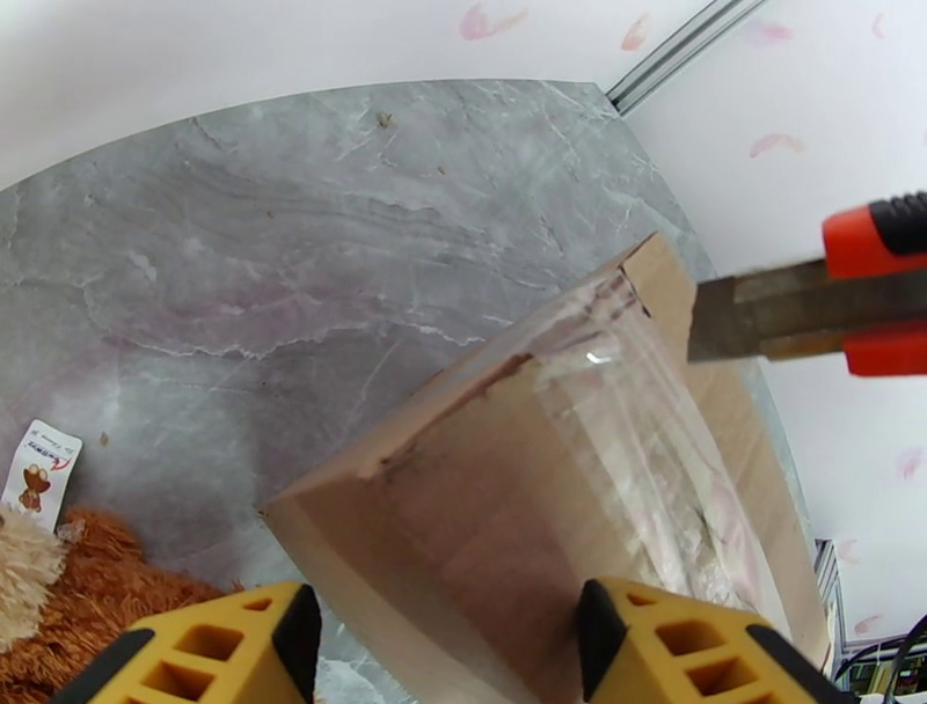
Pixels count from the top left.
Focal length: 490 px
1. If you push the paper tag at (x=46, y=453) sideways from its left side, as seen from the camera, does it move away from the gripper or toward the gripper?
toward the gripper
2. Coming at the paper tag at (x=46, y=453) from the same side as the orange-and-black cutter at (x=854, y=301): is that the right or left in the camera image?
right
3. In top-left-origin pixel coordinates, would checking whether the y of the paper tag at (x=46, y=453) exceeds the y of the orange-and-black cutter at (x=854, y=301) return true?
yes
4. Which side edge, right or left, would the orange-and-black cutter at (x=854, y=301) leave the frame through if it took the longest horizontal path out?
left
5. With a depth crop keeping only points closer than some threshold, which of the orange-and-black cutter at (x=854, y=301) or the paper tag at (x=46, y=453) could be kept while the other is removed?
the orange-and-black cutter
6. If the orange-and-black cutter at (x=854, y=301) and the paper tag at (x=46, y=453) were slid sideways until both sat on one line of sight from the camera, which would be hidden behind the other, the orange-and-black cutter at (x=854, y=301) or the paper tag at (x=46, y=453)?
the paper tag
